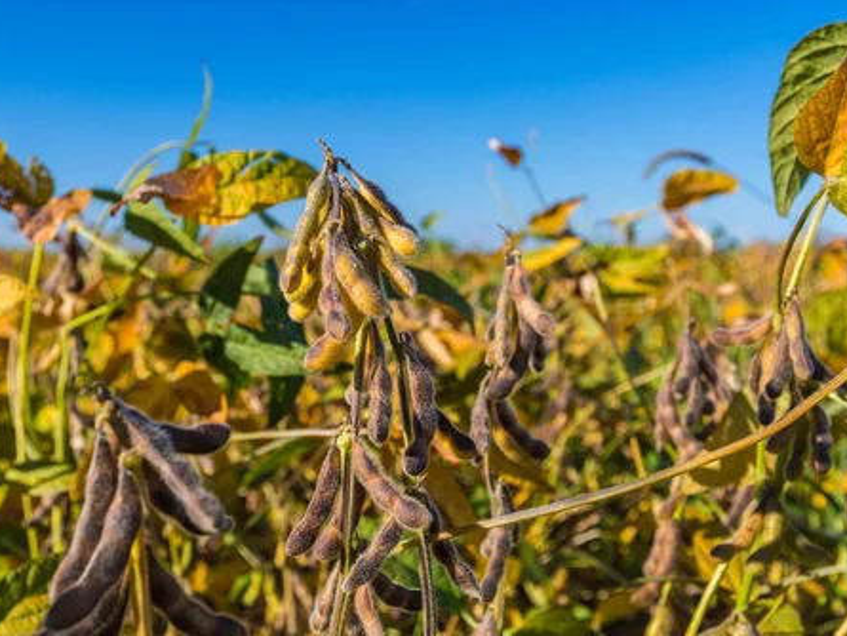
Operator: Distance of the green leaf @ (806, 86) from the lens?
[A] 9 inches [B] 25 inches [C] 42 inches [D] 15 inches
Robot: D
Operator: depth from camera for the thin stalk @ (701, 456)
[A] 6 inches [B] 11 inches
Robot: B
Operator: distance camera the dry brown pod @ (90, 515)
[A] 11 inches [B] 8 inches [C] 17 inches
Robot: A
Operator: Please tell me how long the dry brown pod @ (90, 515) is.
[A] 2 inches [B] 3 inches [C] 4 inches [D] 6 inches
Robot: A
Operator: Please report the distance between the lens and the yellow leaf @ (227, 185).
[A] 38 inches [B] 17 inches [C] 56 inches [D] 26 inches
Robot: B
